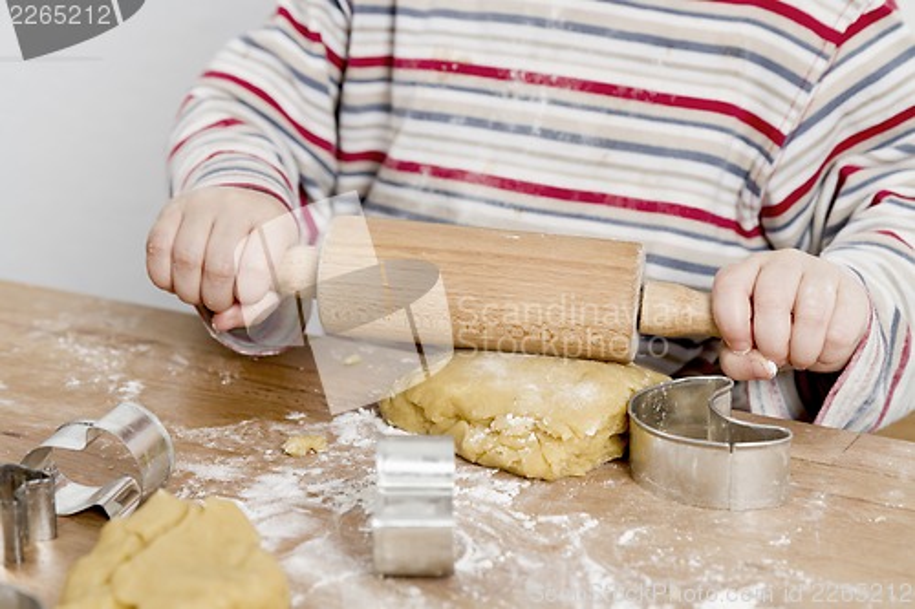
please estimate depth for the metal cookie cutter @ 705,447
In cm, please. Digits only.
76.0

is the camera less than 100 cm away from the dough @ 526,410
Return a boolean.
true

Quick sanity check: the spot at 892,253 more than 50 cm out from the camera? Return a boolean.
true

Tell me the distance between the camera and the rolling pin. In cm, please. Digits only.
81.9

